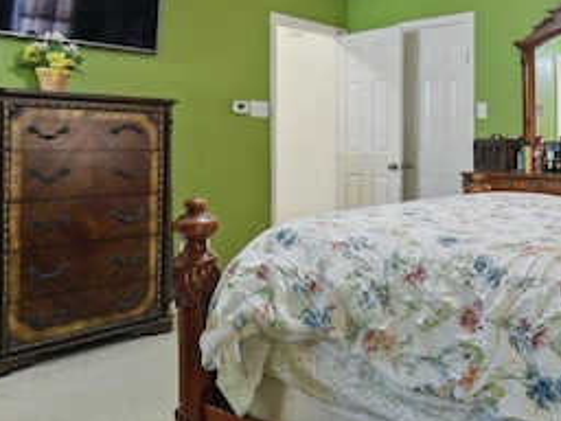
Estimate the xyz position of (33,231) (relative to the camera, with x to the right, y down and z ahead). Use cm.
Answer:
(-114, 8, 324)

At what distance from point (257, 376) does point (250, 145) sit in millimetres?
3160

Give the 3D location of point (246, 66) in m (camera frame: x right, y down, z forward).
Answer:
(-0.23, -1.10, 4.60)

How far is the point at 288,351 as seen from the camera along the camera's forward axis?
64.3 inches

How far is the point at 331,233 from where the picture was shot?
1.60m

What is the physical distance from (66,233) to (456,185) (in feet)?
9.20

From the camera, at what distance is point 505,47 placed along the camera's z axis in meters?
4.24

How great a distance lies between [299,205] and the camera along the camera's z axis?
19.0ft

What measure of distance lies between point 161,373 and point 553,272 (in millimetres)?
2337

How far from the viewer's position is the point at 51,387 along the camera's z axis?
10.1ft

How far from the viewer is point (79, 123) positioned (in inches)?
132

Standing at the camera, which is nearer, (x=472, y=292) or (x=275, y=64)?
(x=472, y=292)

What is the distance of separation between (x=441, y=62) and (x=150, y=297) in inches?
110

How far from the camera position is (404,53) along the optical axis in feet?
15.8

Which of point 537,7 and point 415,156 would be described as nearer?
point 537,7

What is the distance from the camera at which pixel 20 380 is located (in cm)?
317

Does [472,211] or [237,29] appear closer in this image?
[472,211]

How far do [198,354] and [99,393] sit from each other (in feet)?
4.29

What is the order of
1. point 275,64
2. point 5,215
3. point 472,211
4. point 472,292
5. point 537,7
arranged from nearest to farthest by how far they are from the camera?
point 472,292 → point 472,211 → point 5,215 → point 537,7 → point 275,64

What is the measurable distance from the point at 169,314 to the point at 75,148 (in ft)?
3.66

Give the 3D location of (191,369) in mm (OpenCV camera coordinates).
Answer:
(-226, 437, 1845)

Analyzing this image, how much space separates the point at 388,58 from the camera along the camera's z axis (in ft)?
15.9

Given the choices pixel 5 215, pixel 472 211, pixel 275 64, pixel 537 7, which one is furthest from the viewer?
pixel 275 64
